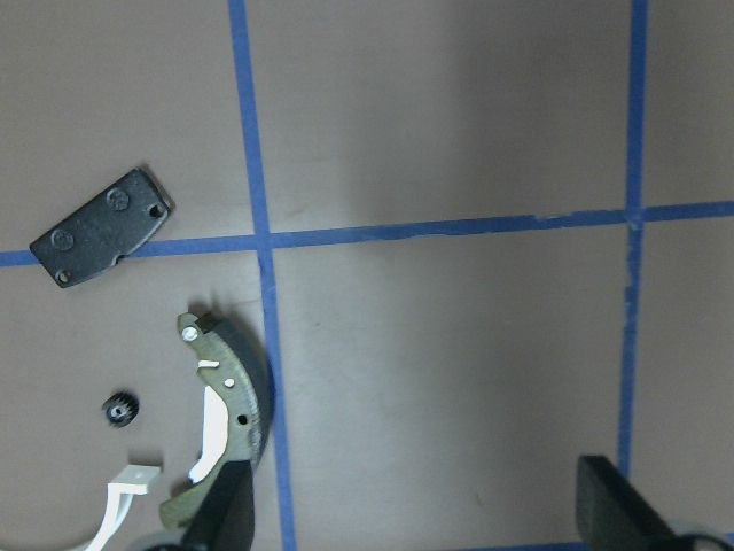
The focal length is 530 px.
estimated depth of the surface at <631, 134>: 0.347 m
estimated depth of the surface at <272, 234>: 0.354 m
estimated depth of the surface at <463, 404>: 0.380 m
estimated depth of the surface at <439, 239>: 0.357 m
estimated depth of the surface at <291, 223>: 0.352 m
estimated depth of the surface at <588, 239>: 0.358 m
